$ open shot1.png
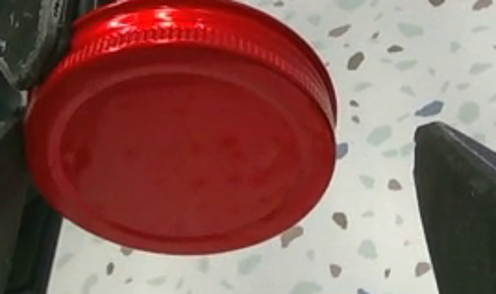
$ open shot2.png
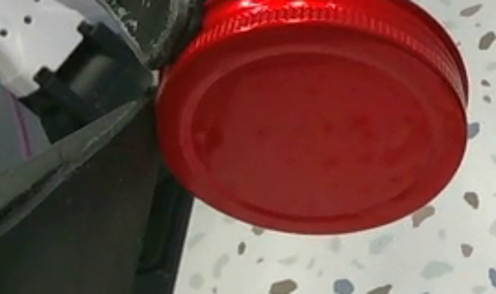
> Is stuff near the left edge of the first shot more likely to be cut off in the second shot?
no
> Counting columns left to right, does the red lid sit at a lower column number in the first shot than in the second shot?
yes
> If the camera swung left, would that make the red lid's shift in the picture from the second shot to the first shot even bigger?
no
